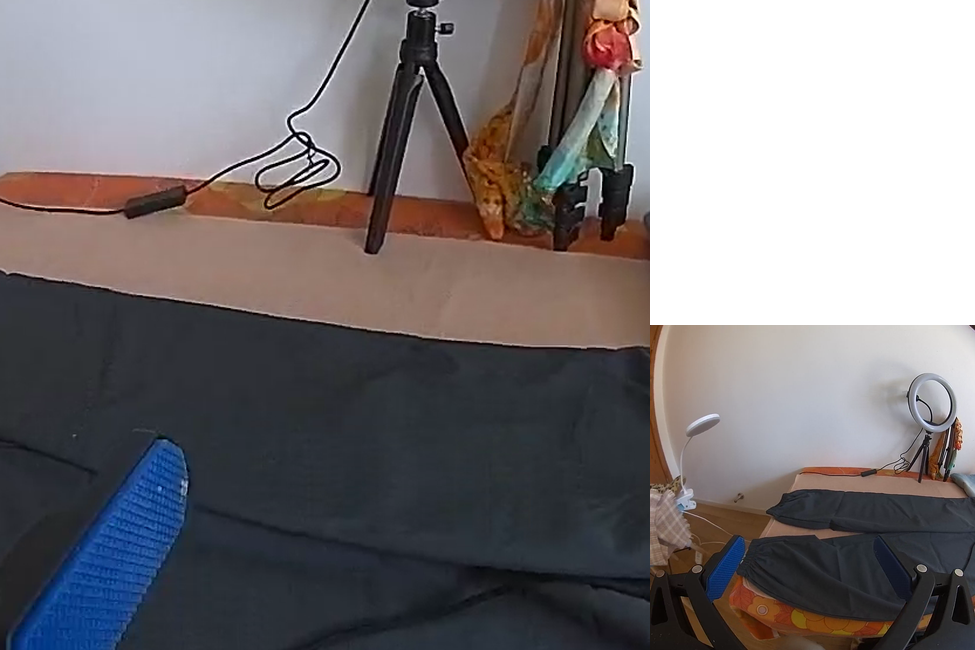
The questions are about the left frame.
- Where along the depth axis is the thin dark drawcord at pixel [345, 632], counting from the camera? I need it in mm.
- Around 325 mm.
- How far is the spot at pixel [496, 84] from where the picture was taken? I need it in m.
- Roughly 0.612 m from the viewpoint.
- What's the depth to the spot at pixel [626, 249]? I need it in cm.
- The spot at pixel [626, 249] sits about 60.2 cm away.
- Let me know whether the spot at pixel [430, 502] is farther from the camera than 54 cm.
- No
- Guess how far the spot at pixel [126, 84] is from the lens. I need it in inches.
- 28.1 in from the camera.
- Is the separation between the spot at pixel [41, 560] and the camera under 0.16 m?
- Yes
